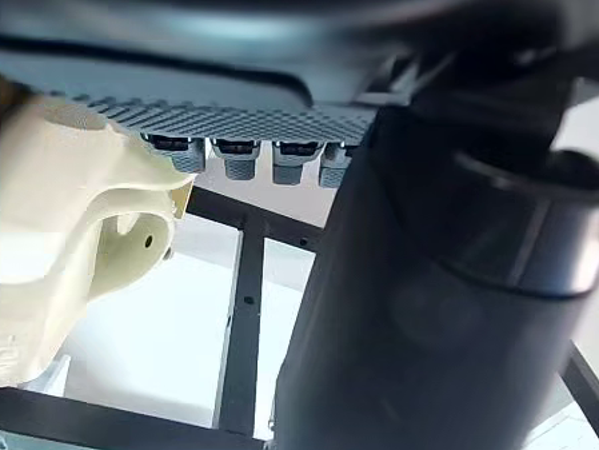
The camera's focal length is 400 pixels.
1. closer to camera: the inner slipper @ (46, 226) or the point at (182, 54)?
the point at (182, 54)
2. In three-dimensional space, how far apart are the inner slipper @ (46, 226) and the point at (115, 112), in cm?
11.3 cm
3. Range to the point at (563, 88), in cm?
4.4 cm
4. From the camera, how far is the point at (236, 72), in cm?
4.6 cm
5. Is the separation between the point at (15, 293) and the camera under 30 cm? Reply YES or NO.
YES
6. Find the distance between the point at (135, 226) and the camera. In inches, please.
10.5 in
